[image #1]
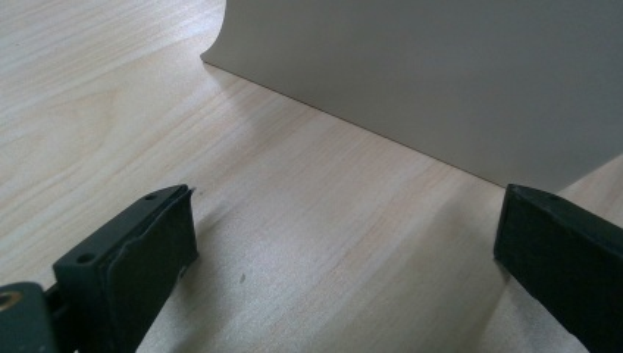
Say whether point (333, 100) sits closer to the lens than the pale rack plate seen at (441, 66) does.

no

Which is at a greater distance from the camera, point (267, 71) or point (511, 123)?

Looks like point (267, 71).

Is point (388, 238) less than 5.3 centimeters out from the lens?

no

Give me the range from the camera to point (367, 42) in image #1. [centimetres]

It's 9.1 centimeters away.

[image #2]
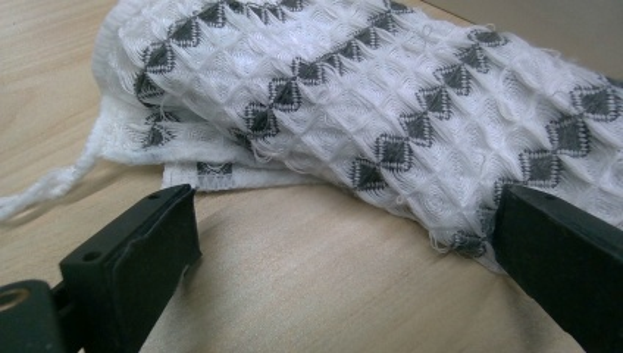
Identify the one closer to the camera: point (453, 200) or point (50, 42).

point (453, 200)

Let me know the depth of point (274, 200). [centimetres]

I'd say 10.7 centimeters.

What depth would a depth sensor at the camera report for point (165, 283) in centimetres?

7.1 centimeters, roughly.

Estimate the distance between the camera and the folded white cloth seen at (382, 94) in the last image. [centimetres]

Depth: 10.2 centimeters.

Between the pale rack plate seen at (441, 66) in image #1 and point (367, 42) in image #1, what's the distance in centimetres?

It comes to 2.1 centimeters.

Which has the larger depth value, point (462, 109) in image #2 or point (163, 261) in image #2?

My answer is point (462, 109) in image #2.

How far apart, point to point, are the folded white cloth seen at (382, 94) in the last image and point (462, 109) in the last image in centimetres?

Around 2.6 centimeters, point to point.

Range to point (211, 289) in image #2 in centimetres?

Looks like 9.4 centimeters.

